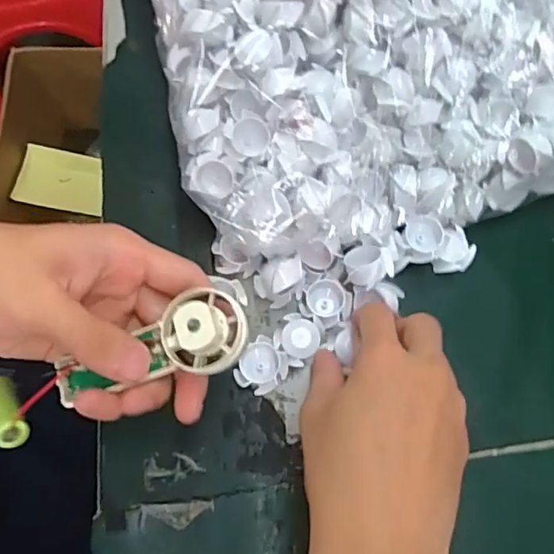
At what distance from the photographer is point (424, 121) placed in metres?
0.344

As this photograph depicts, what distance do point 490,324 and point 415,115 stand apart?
15.2cm

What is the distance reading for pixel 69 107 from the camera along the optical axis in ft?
3.113

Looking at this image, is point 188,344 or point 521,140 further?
point 521,140

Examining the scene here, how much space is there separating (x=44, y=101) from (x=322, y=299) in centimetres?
79.1

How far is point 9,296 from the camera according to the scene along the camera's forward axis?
9.08 inches

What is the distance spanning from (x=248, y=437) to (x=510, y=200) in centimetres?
22.9

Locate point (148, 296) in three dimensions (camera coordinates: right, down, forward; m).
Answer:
(-0.065, 0.009, 0.281)

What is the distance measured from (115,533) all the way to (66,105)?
0.817 m

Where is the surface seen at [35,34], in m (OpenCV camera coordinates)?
(-0.397, -0.400, 0.864)

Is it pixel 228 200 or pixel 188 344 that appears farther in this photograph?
pixel 228 200

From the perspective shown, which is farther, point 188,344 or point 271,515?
point 271,515

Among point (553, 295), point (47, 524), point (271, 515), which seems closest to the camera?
point (271, 515)

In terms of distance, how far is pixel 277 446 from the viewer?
0.337m

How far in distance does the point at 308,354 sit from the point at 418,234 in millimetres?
108

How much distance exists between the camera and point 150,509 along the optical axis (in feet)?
1.068

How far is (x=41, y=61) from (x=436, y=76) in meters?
0.756

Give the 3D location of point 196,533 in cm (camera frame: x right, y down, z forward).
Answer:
(-4.4, 14.1, 32.2)

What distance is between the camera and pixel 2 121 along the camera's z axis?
940 mm

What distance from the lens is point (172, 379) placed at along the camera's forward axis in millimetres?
274

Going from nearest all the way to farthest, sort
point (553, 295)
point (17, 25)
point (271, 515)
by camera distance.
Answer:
point (271, 515), point (553, 295), point (17, 25)

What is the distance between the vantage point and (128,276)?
26.4 cm

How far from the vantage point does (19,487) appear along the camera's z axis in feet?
1.576
